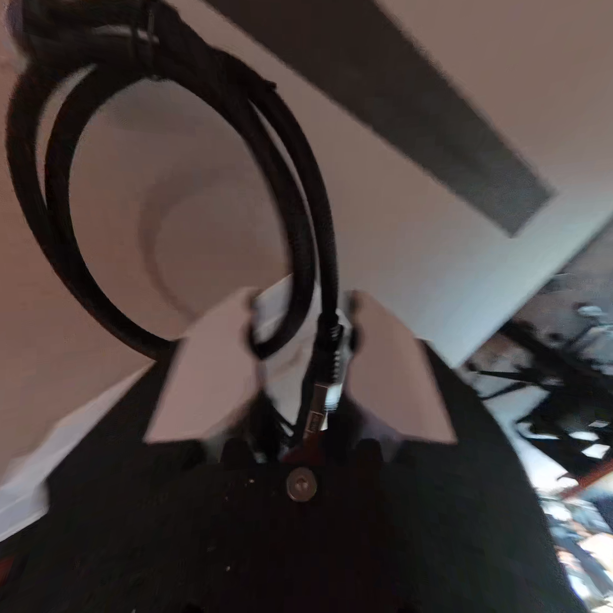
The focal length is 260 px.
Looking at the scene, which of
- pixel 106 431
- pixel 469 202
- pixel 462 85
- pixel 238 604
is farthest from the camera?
pixel 469 202

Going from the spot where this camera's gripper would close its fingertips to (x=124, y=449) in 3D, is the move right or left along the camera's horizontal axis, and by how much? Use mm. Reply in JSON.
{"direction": "left", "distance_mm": 40}

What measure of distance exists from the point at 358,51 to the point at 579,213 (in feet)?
0.906

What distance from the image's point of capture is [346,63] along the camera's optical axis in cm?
15.0

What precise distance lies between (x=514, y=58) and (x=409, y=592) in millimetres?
272

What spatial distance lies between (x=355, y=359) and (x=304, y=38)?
17.3 centimetres

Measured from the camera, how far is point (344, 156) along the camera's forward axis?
0.178 metres

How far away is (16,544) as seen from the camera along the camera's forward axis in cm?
29.1

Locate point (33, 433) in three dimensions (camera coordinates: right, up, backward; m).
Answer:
(-0.254, -0.118, -0.239)

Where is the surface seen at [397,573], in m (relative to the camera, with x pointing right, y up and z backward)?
(0.014, -0.041, -0.040)

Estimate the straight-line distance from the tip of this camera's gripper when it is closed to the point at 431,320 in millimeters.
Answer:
211

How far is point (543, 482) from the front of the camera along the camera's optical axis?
294.0cm

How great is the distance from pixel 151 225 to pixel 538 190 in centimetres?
32.4

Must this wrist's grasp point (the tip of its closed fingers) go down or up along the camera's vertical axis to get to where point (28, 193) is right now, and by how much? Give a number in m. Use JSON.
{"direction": "up", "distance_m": 0.045}

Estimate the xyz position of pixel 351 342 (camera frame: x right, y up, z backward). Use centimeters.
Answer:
(1.8, -1.4, -10.2)

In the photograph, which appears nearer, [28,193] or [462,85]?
[28,193]

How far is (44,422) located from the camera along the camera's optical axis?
236 millimetres

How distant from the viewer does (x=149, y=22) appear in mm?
78

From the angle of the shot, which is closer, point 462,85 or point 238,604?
point 238,604

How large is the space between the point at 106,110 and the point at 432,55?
0.191 meters

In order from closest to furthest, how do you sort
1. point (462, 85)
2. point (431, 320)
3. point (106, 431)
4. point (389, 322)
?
point (106, 431), point (389, 322), point (462, 85), point (431, 320)

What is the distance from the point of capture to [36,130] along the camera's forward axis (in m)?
0.115

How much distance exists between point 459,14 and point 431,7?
0.77 inches

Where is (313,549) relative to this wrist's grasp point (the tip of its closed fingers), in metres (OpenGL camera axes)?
(0.003, -0.048, 0.103)

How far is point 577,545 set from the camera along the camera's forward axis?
288.2cm

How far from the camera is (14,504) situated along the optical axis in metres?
0.171

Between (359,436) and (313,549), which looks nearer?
(313,549)
